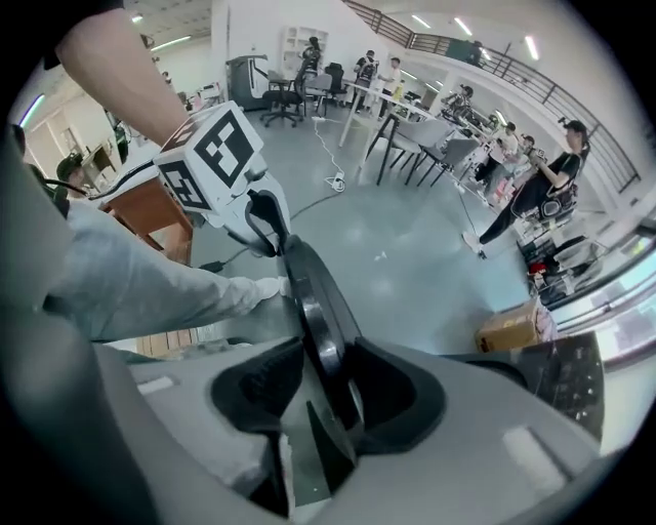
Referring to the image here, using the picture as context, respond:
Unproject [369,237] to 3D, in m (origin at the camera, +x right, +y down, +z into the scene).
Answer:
(0.279, -0.177, 1.079)

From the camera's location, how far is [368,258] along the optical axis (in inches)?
39.17

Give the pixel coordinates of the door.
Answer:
(313, 309)

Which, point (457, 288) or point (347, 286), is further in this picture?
point (457, 288)

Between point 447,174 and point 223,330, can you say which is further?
point 447,174

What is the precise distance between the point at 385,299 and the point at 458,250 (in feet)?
3.476

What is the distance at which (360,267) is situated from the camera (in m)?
0.953

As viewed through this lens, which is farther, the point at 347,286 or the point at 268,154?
the point at 268,154

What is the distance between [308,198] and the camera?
113.6 cm

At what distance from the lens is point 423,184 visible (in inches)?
67.22

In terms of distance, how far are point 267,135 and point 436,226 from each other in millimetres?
2204

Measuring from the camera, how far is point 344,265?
0.939 meters

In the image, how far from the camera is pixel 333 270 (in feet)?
2.977

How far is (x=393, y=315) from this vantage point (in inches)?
33.53

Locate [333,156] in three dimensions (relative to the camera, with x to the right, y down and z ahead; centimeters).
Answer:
(3.7, -116.3, 151.3)

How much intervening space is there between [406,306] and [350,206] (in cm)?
83.3

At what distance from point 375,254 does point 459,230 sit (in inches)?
50.22

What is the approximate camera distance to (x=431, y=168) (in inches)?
54.52
